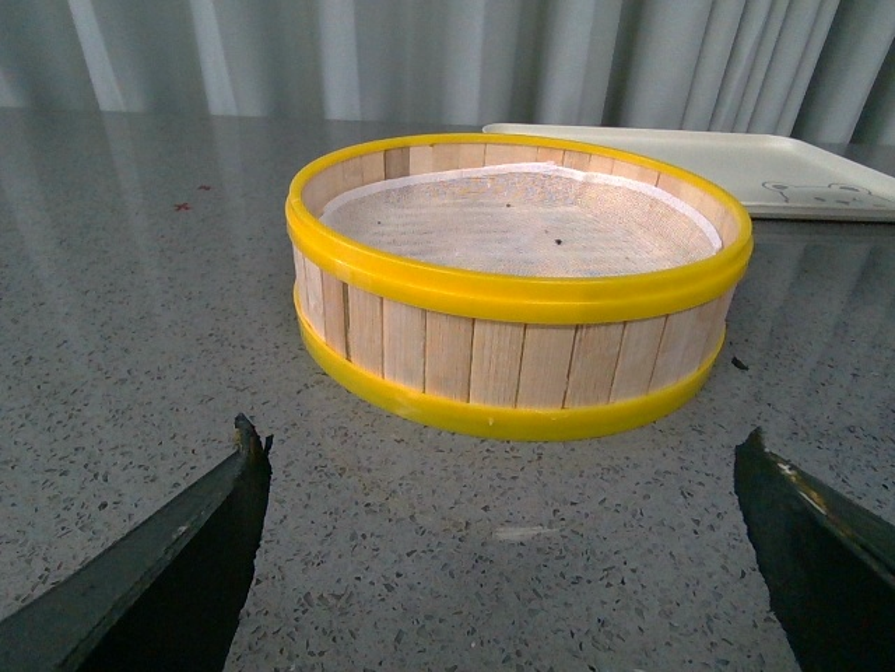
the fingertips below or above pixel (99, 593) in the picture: above
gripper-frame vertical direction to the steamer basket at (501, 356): down
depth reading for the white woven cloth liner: 337 mm
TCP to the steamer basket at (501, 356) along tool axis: 89 mm
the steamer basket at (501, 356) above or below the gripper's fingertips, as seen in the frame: above
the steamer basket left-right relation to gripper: right
